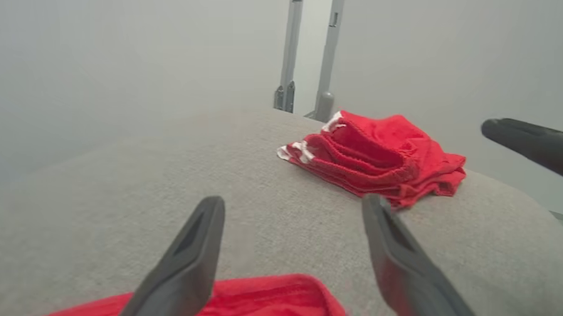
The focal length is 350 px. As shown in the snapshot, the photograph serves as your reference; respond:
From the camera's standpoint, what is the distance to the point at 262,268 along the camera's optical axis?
0.229 meters

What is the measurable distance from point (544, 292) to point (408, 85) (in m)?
0.781

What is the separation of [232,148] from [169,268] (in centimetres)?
32.3

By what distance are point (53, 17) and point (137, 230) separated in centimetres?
45.0

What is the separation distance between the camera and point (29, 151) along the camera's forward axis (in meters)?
0.573

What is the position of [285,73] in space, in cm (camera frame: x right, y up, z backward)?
(1.5, 26.1, -110.1)

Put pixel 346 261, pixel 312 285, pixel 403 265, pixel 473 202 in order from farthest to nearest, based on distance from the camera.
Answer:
pixel 473 202 > pixel 346 261 > pixel 312 285 > pixel 403 265

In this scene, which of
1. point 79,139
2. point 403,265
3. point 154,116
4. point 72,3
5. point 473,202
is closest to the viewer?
point 403,265

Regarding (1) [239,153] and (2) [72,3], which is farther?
(2) [72,3]

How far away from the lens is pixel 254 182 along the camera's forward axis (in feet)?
1.090

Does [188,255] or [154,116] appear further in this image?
[154,116]

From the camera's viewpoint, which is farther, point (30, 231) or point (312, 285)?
point (30, 231)

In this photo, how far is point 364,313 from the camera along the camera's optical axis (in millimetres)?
210

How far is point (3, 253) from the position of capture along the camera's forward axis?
22.6 cm

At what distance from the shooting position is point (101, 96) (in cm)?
64.2

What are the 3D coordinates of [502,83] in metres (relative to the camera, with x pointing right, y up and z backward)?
(0.563, 0.192, -0.867)

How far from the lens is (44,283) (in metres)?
0.205

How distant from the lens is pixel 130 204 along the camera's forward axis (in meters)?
0.285

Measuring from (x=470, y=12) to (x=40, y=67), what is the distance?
0.902 meters

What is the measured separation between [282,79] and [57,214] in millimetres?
897

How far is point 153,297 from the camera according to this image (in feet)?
0.223

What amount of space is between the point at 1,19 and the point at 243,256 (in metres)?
0.498

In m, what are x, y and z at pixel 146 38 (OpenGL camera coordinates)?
(-0.250, 0.223, -0.678)
